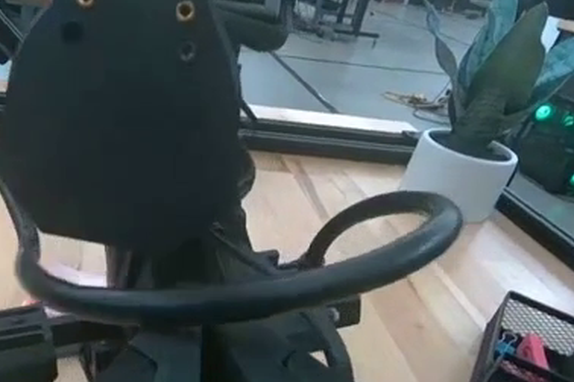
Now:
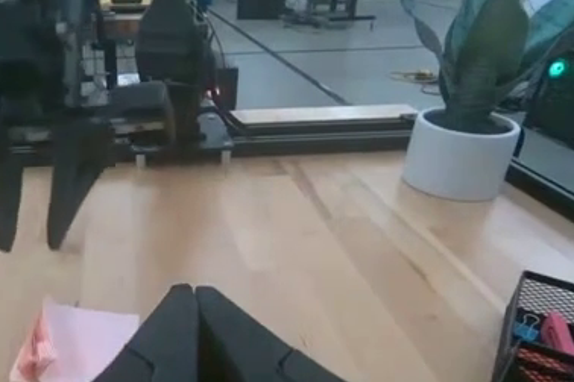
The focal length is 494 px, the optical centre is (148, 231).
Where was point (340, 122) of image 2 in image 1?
[344, 129]
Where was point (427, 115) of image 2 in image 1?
[432, 134]
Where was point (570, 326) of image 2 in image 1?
[544, 348]
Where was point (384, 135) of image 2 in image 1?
[385, 148]
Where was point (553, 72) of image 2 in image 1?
[539, 114]
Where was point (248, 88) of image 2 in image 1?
[249, 85]
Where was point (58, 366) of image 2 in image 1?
hidden
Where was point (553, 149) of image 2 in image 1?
[530, 187]
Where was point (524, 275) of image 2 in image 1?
[509, 295]
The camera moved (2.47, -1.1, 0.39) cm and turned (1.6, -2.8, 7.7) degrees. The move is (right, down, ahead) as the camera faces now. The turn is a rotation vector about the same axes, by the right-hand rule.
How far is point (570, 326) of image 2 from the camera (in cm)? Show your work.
Same point in image 1: (544, 348)
Lens distortion: small
Without the rotation = (544, 348) rotated by (-1.6, 2.8, -7.7) degrees = (602, 309)
Shift in x = 602 − 570 = 32 px
Pixels from centre = 602 − 148 = 454 px
Depth = (focal length × move right − pixels from centre × move ahead) / shift = (494 × 2.47 − 454 × 0.39) / 32 = (1220.18 − 177.06) / 32 = 1043.12 / 32 = 32.6 cm
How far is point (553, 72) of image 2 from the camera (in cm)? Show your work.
Same point in image 1: (539, 114)
Lens distortion: small
Without the rotation = (539, 114) rotated by (-1.6, 2.8, -7.7) degrees = (557, 70)
Shift in x = 557 − 553 = 4 px, too small to triangulate
Estimated depth ≈ 283.6 cm
